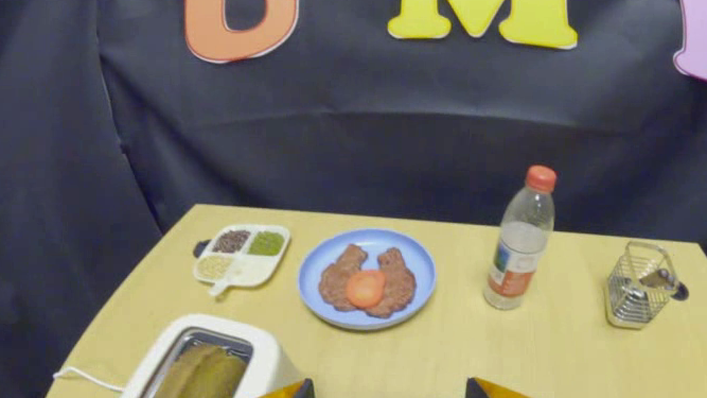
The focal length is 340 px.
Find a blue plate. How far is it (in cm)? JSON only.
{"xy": [372, 239], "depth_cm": 57.6}
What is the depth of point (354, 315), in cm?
45.7
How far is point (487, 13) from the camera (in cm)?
46.8
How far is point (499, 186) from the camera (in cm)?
69.0
